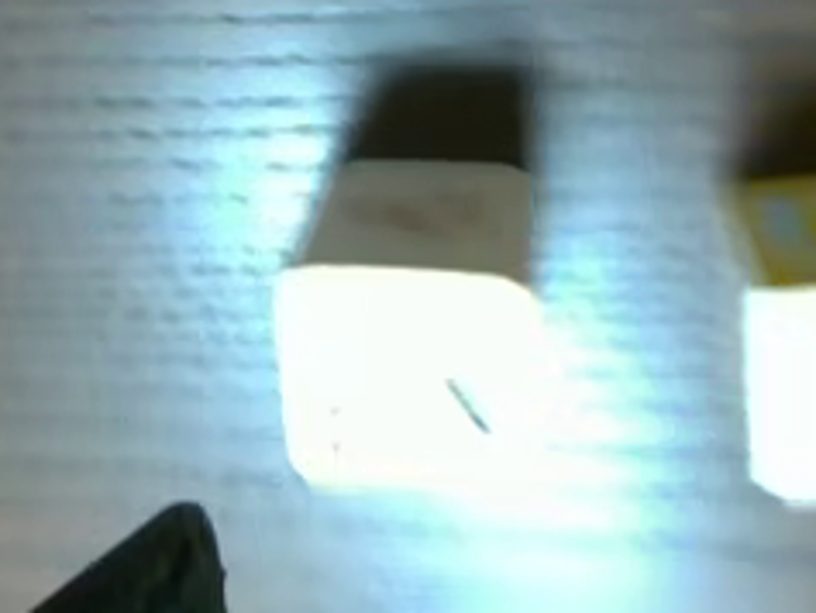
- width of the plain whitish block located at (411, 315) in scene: 1.2 inches
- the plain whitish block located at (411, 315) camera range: 5.1 inches
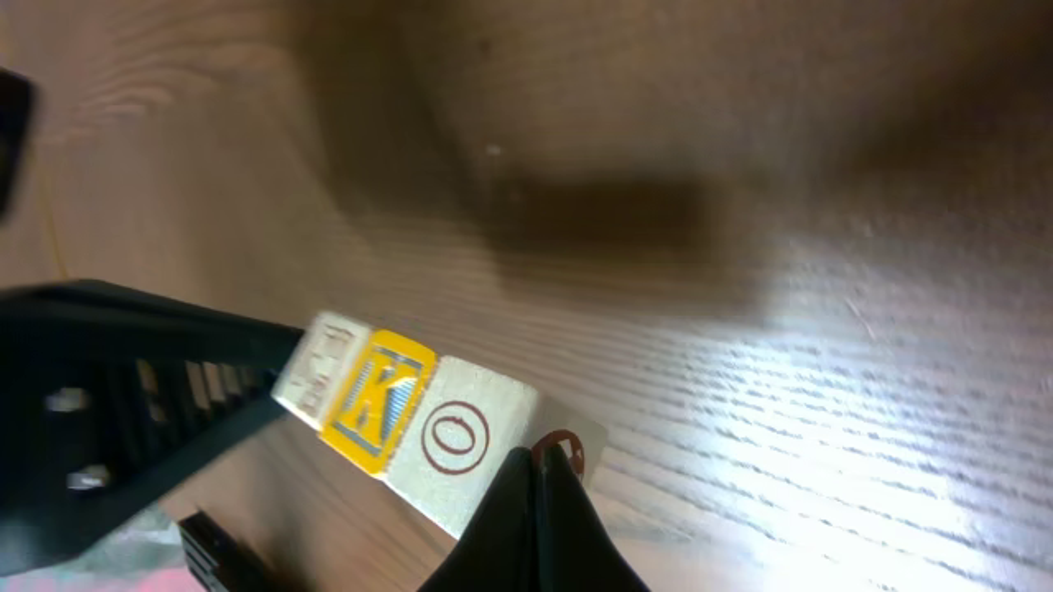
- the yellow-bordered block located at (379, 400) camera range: 5.3 inches
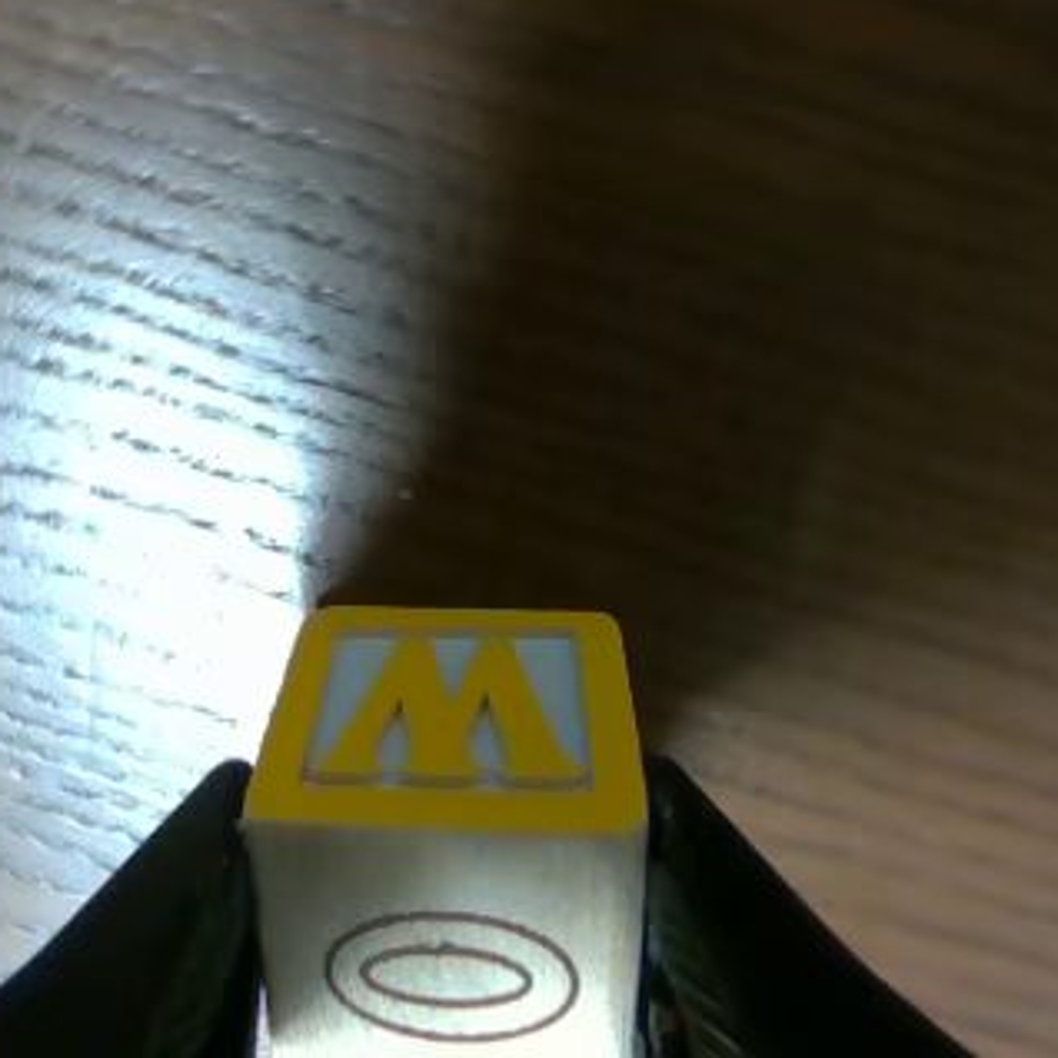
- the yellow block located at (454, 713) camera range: 3.3 inches
